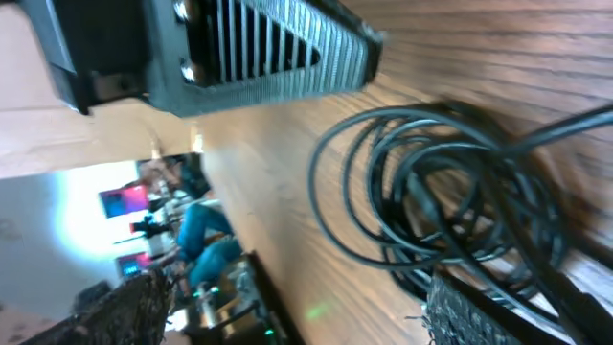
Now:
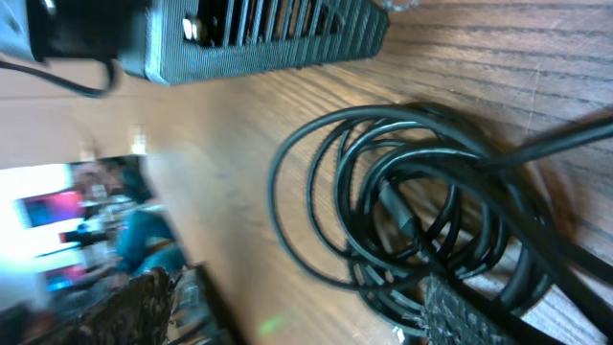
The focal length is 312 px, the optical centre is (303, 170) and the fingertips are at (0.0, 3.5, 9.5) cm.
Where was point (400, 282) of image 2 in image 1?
[426, 262]
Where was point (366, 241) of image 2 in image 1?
[397, 226]
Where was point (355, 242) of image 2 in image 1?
[387, 228]
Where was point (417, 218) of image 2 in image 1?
[440, 205]
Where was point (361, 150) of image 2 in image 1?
[392, 145]
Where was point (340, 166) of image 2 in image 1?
[373, 158]
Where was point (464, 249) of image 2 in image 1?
[483, 234]
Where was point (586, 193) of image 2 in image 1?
[599, 182]
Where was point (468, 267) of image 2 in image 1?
[485, 250]
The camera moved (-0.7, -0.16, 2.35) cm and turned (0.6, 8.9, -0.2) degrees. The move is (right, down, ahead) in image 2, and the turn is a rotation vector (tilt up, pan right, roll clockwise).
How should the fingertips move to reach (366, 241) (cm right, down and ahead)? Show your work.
Match in image 1: (397, 226)
Lens distortion: small
With the camera's turn undone = (397, 226) rotated by (-0.6, -8.9, 0.2) degrees = (346, 228)
Disparity in x = 346 - 366 = -20 px
Pixels from centre = 346 - 303 = 43 px
Depth = (focal length × move right - pixels from centre × move ahead) / disparity = (312 × (-0.7) - 43 × 2.35) / (-20) = (-218.4 - 101.05) / (-20) = -319.45 / (-20) = 16.0 cm
Right of the camera = (x - centre x) × depth / focal length = (366 - 303) × 16.0 / 312 = 3.2 cm
Down from the camera = (y - centre y) × depth / focal length = (241 - 170) × 16.0 / 312 = 3.6 cm
From the fingertips = (right, down, depth) - fingertips = (3.2, 3.6, 16.0) - (0.0, 3.5, 9.5) = (3.2, 0.1, 6.5) cm
Would closing now pinch that exact spot? no
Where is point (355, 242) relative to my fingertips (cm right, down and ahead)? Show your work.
Match in image 1: (387, 228)
Lens distortion: small
With the camera's turn undone = (387, 228) rotated by (-0.6, -8.9, 0.2) degrees = (337, 230)
Disparity in x = 337 - 355 = -18 px
Pixels from centre = 337 - 303 = 34 px
Depth = (focal length × move right - pixels from centre × move ahead) / disparity = (312 × (-0.7) - 34 × 2.35) / (-18) = (-218.4 - 79.9) / (-18) = -298.3 / (-18) = 16.6 cm
Right of the camera = (x - centre x) × depth / focal length = (355 - 303) × 16.6 / 312 = 2.8 cm
Down from the camera = (y - centre y) × depth / focal length = (242 - 170) × 16.6 / 312 = 3.8 cm
From the fingertips = (right, down, depth) - fingertips = (2.8, 3.8, 16.6) - (0.0, 3.5, 9.5) = (2.8, 0.3, 7.1) cm
Would closing now pinch that exact spot? no
